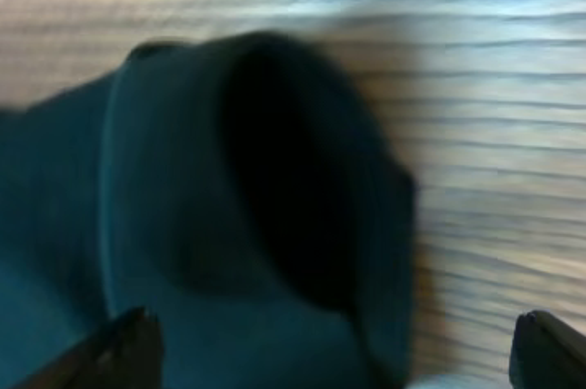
Query: In this image, is the dark fabric at pixel x=189, y=193 less than 0.04 meters from the tips of the fingers?
Result: nope
